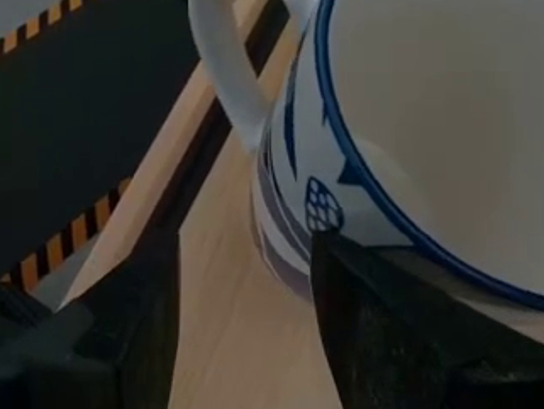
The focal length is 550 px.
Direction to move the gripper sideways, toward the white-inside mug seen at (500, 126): right.
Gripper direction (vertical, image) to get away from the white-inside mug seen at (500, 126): down.
